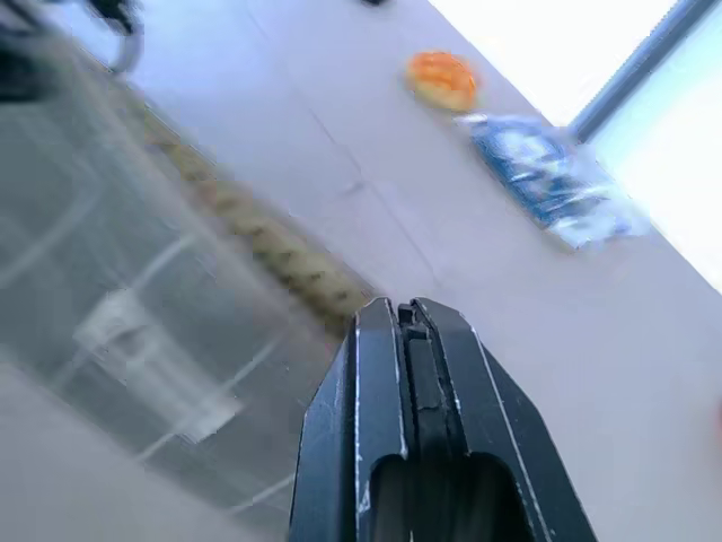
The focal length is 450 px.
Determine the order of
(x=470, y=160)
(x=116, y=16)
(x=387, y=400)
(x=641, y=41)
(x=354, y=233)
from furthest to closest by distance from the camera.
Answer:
1. (x=641, y=41)
2. (x=470, y=160)
3. (x=354, y=233)
4. (x=116, y=16)
5. (x=387, y=400)

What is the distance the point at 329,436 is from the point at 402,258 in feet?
1.032

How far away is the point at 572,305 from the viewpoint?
42.9 cm

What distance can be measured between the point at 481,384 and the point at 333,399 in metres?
0.022

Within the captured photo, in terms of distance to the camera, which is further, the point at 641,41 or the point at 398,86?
the point at 641,41

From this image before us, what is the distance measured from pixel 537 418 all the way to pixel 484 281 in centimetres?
34.4

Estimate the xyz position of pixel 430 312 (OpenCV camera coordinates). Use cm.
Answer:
(1.4, 0.8, 8.4)

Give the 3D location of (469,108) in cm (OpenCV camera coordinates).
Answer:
(15.3, -21.5, 58.7)

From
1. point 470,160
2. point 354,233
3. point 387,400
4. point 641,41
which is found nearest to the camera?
point 387,400

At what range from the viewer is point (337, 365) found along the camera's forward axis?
0.073m

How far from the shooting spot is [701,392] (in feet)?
1.405

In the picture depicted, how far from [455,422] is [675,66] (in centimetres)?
94.5

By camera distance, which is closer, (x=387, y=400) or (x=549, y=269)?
(x=387, y=400)

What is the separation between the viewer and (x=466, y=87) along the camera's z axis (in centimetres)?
55.7

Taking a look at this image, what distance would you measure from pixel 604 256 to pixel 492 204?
0.152m

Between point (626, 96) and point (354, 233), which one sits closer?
point (354, 233)

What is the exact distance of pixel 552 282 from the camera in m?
0.437

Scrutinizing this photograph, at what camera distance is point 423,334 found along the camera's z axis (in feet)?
0.253

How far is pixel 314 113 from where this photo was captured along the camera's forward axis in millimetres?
447

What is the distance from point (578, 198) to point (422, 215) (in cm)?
21.6

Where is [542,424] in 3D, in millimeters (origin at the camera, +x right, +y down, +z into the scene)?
(27, 22, 64)

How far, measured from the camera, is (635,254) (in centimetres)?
54.3

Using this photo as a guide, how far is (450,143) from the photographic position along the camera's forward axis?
52.1 cm
